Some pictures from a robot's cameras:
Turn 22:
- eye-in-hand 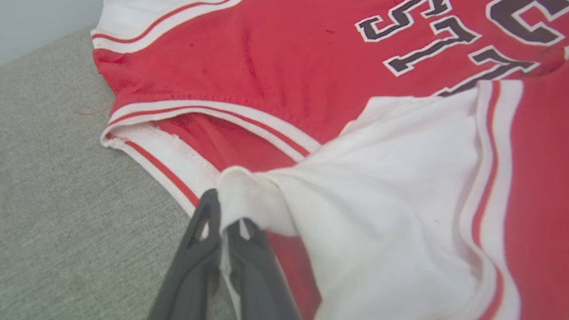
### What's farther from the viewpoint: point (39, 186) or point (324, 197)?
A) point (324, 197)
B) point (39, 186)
B

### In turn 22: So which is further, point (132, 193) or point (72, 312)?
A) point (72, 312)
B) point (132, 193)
B

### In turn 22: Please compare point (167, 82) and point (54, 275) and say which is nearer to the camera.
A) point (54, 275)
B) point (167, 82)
A

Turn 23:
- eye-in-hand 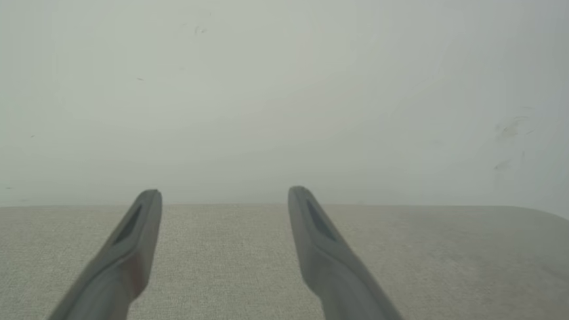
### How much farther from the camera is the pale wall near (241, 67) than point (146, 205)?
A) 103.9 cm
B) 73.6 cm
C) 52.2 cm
C

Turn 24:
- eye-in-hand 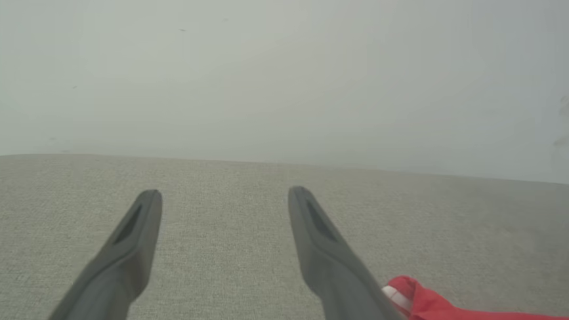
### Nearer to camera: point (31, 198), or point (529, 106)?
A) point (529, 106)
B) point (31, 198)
B

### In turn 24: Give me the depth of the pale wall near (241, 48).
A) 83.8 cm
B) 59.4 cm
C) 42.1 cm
B

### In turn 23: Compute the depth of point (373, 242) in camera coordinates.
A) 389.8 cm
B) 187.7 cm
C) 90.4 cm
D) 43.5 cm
D

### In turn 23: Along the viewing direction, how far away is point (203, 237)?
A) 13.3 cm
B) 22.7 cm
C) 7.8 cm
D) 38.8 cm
D

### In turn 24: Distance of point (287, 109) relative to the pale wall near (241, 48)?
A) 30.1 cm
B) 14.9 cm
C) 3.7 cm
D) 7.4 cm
B

